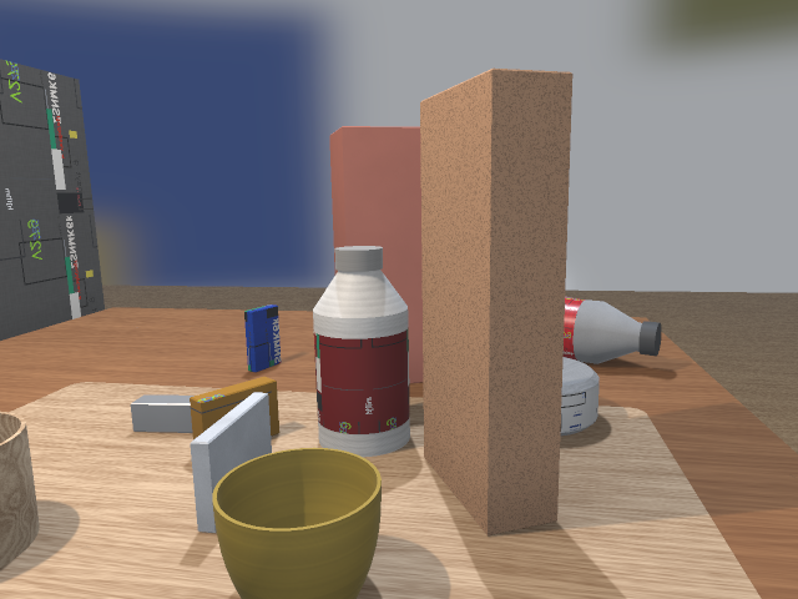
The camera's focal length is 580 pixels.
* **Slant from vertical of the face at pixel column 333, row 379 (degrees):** 0
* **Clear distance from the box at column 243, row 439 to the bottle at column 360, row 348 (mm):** 37
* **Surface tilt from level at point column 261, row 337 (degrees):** 90
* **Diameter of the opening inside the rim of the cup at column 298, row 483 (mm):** 63
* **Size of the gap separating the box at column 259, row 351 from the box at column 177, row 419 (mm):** 121
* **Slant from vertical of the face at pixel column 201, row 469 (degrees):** 0
